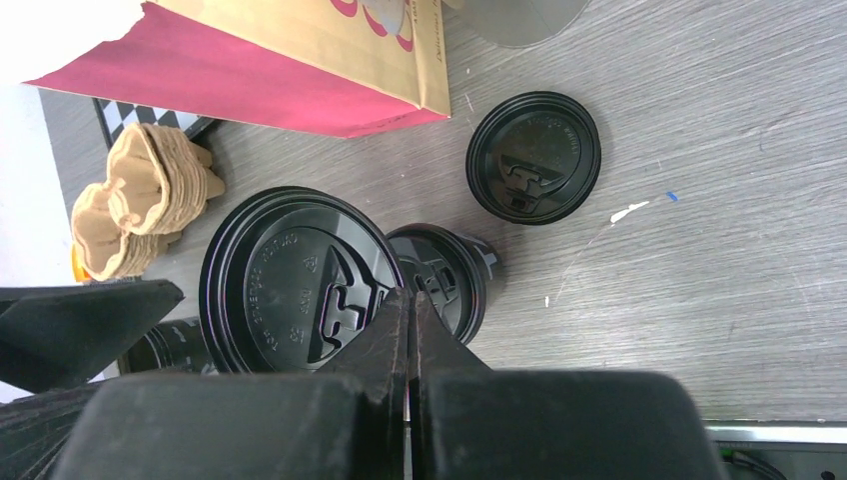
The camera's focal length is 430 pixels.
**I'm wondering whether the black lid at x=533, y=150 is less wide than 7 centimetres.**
nope

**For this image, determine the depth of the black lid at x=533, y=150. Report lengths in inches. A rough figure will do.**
12 inches

